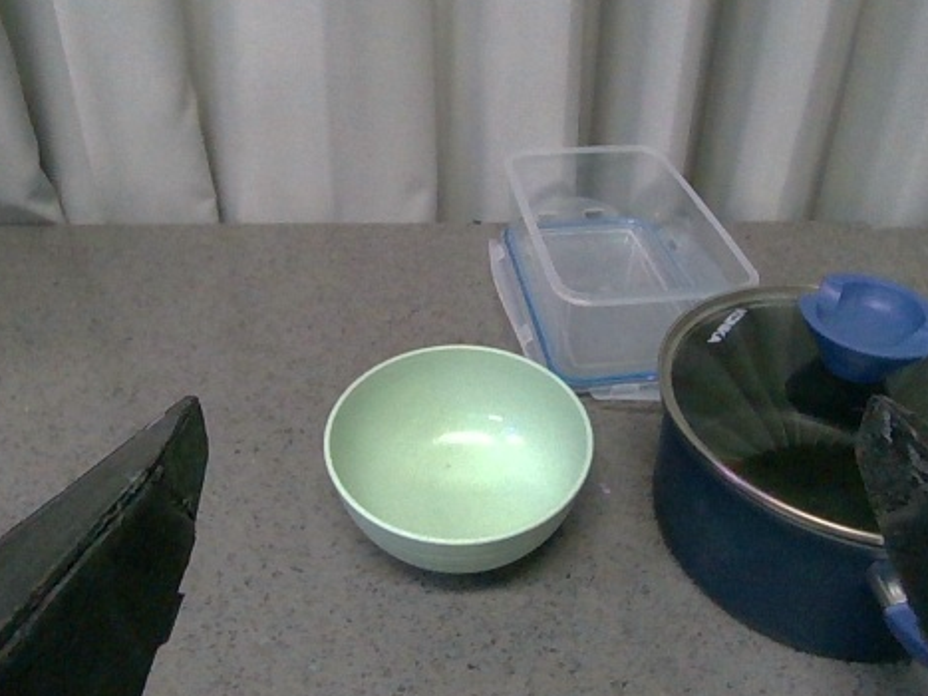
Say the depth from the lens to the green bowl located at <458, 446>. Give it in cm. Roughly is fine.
Around 45 centimetres.
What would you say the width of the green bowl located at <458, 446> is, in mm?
It measures about 128 millimetres.
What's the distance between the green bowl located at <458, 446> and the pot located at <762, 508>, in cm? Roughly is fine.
Around 18 centimetres, point to point.
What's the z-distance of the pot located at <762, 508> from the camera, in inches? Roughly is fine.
Its depth is about 13 inches.
